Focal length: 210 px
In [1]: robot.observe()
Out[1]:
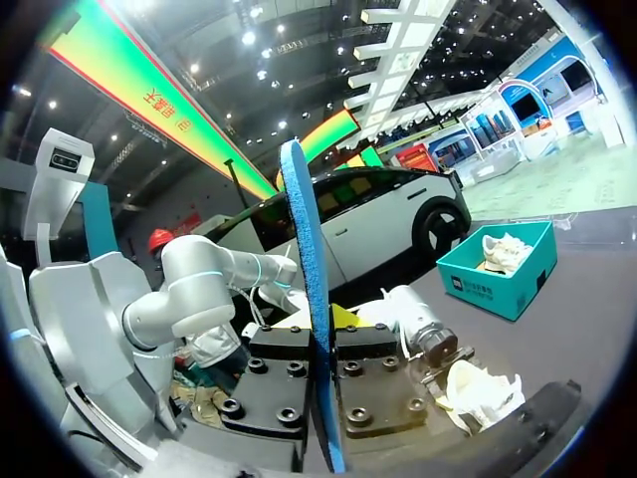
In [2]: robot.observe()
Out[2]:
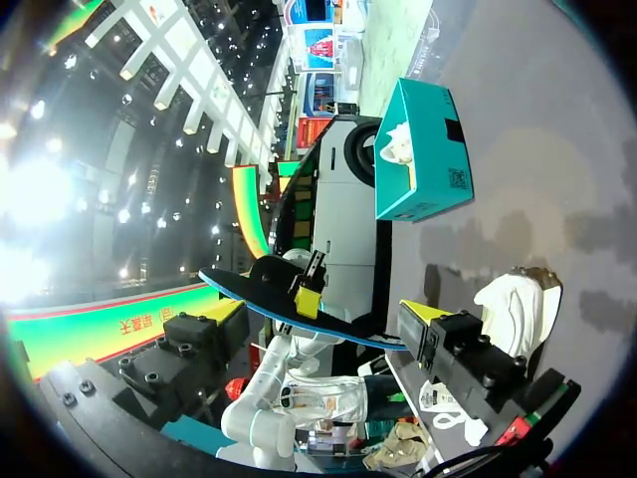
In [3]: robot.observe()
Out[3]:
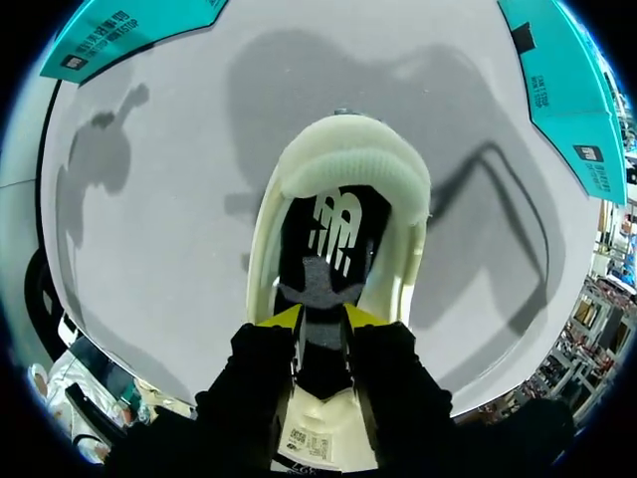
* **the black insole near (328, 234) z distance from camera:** 0.12 m
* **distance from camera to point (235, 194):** 0.16 m
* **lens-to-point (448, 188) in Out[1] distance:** 2.72 m
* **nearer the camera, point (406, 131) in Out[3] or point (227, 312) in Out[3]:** Point (406, 131) in Out[3]
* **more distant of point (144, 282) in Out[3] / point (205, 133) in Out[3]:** Point (144, 282) in Out[3]
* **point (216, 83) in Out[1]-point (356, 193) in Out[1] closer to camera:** Point (356, 193) in Out[1]
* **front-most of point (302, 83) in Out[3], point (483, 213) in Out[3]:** Point (302, 83) in Out[3]
